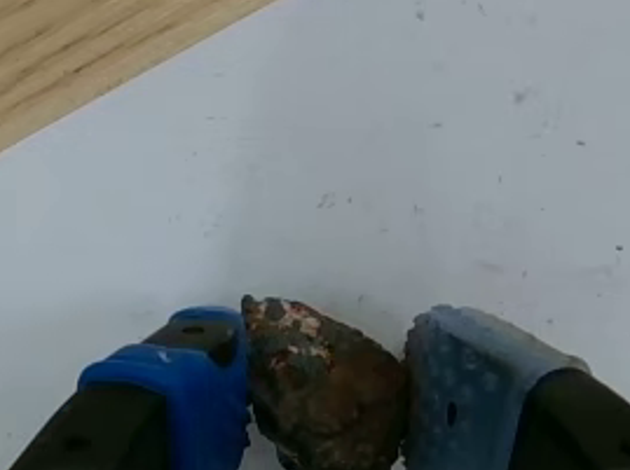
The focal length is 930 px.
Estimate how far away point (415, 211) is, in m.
0.119
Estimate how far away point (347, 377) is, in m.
0.131
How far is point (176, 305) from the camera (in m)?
0.122
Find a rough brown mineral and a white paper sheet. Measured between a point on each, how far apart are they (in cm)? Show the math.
Rough brown mineral: at (326, 386), depth ≈ 13.1 cm
White paper sheet: at (525, 115), depth ≈ 11.6 cm
Offset in the image plane ≈ 4.2 cm
Depth offset = 13.1 − 11.6 = 1.5 cm
Distance = √(offset in the image plane² + depth offset²) = √(4.2² + 1.5²) = 4.5 cm
